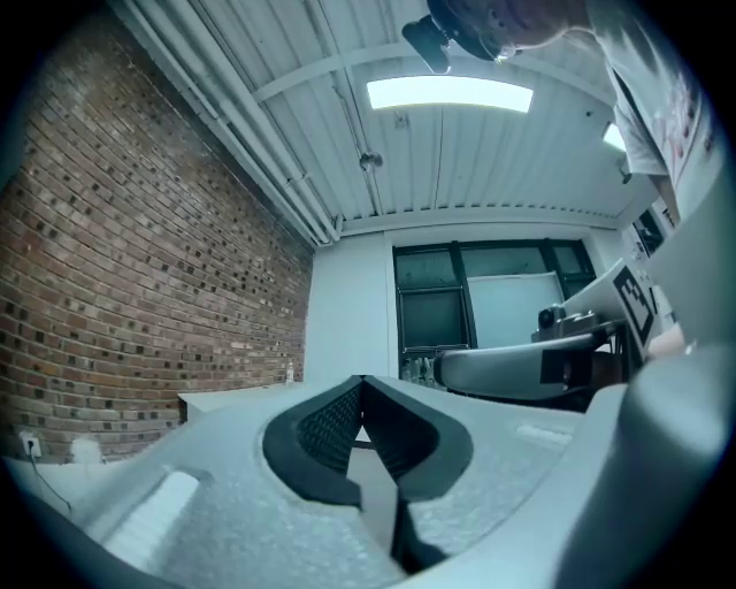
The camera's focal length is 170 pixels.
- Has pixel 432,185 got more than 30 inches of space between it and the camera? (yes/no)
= yes
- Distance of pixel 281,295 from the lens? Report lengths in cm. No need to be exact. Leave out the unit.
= 177
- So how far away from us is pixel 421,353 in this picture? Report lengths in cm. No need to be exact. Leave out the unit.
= 202
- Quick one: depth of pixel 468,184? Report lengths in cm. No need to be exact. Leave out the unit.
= 177
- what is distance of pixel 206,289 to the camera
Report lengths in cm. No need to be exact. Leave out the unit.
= 96
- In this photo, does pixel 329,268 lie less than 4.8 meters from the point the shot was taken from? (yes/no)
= yes
